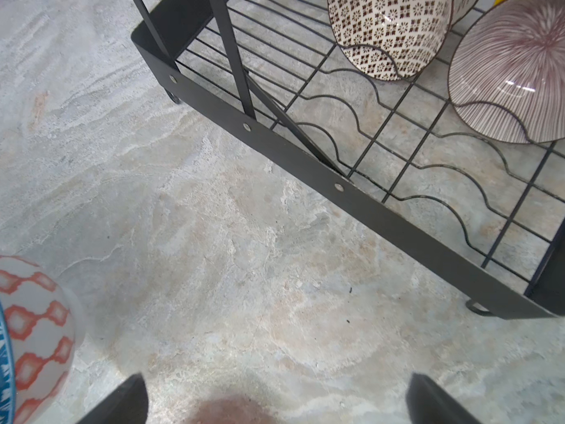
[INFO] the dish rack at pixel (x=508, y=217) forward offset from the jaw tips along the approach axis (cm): 14
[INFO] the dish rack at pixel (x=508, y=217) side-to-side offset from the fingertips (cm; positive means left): -19
